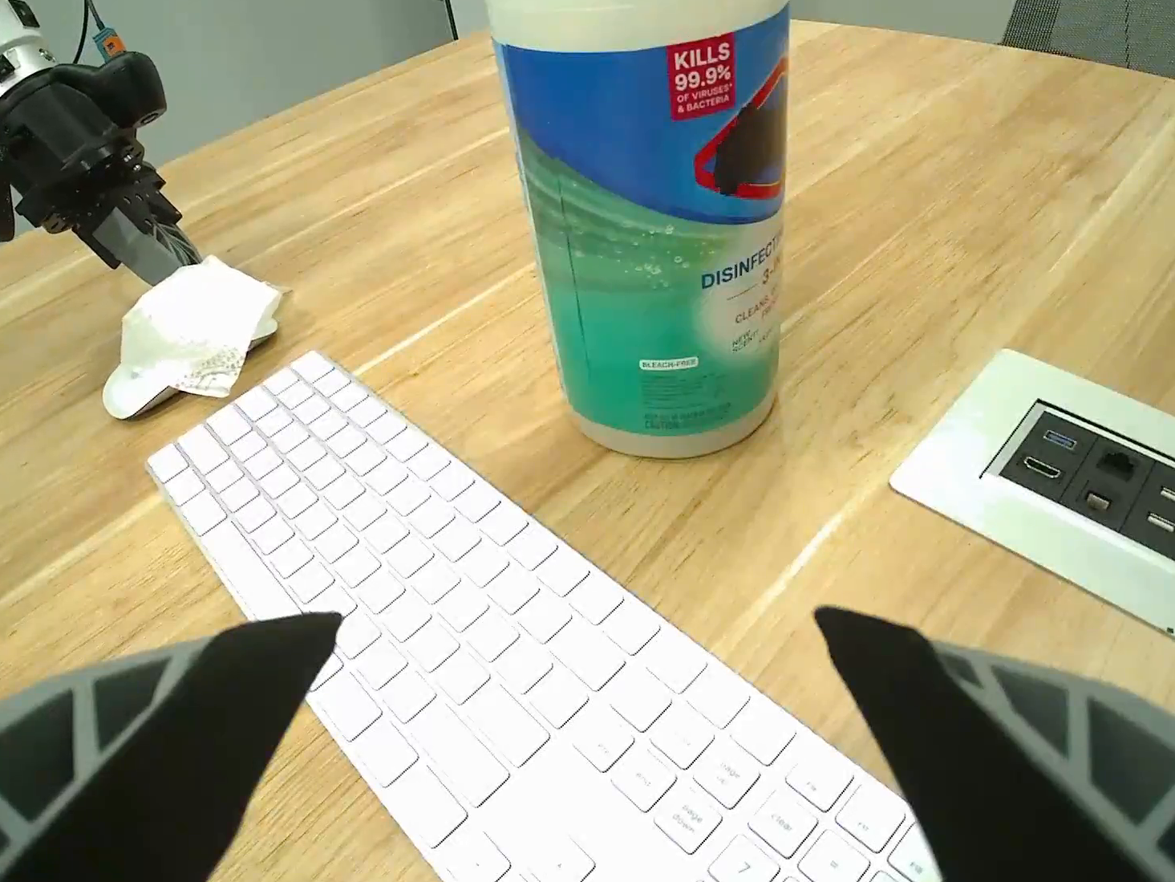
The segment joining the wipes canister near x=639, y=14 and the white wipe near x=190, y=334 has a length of 0.337 meters.
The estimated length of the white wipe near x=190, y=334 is 0.112 meters.
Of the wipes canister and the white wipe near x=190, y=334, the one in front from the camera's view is the wipes canister.
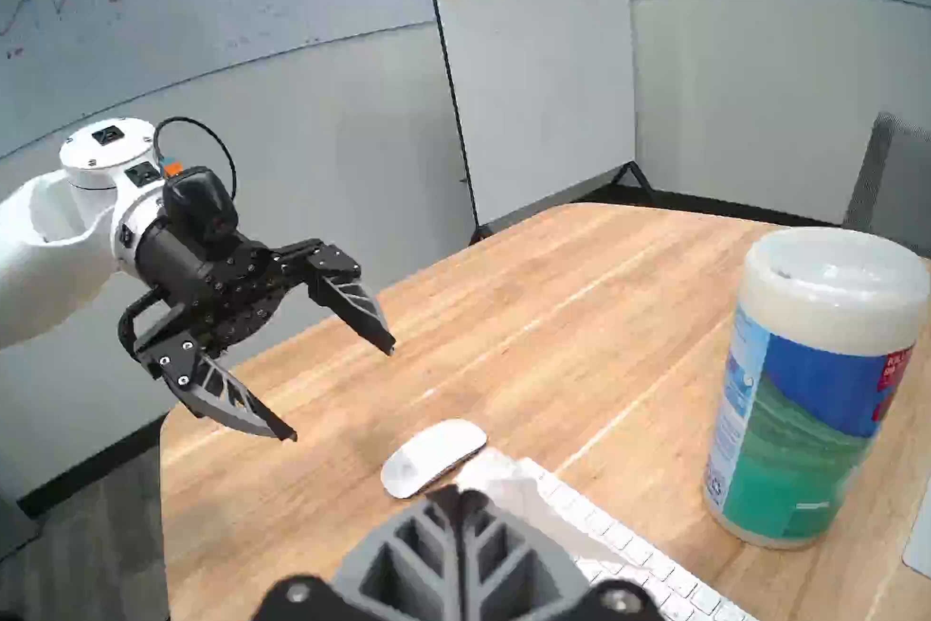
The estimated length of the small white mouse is 0.112 meters.
